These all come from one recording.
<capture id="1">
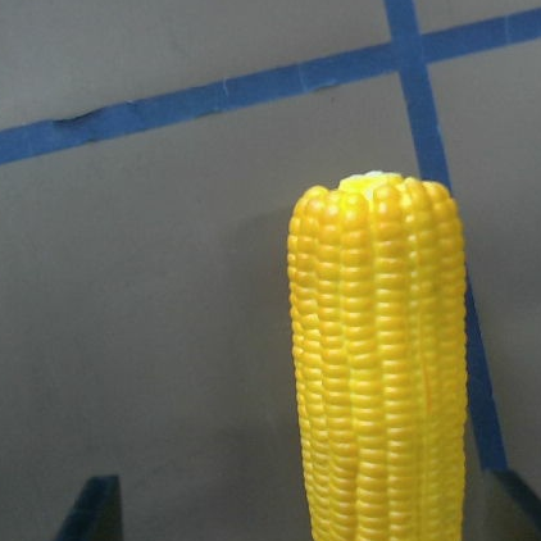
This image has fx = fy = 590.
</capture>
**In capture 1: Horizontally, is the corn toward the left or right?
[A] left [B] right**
[B]

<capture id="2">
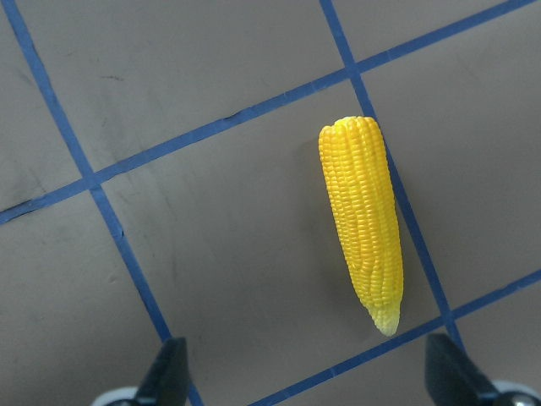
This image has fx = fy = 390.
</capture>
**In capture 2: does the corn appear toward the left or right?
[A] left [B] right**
[B]

